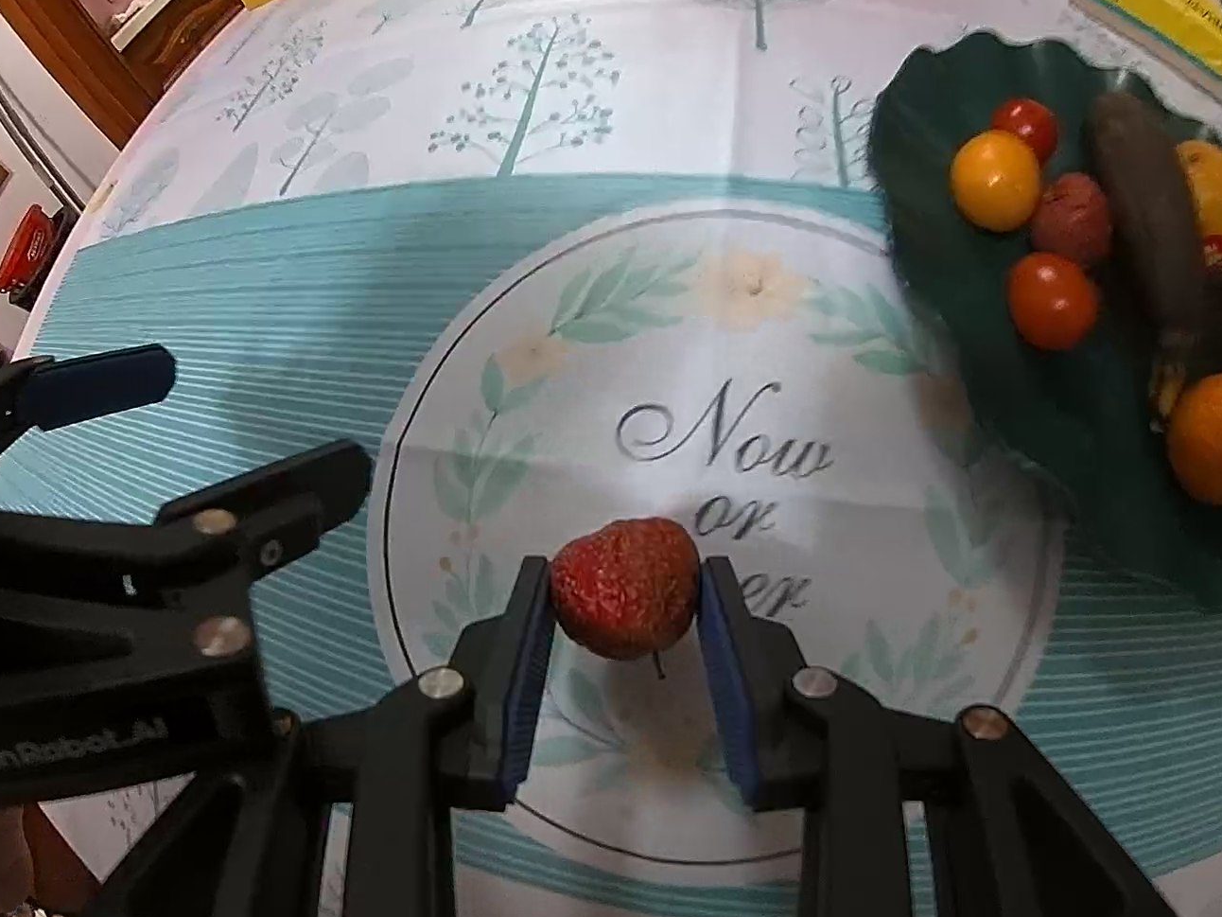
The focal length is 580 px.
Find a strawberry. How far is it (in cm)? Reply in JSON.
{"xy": [619, 584], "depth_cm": 10.3}
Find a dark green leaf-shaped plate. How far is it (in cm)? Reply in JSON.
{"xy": [1072, 414], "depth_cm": 13.3}
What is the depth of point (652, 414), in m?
0.16
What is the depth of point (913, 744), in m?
0.06
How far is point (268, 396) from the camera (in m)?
0.19
